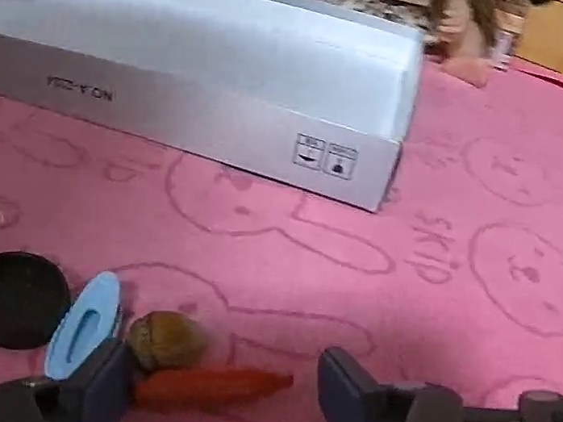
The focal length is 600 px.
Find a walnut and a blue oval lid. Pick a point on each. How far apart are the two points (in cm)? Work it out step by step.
Walnut: at (166, 339), depth ≈ 16.7 cm
Blue oval lid: at (85, 327), depth ≈ 17.0 cm
Gap in the image plane ≈ 2.4 cm
Depth gap = 17.0 - 16.7 = 0.3 cm
Total distance = sqrt(gap in the image plane^2 + depth gap^2) = sqrt(2.4^2 + 0.3^2) = 2.4 cm
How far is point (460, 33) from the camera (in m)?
0.442
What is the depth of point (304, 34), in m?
0.452
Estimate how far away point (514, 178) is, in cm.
32.7
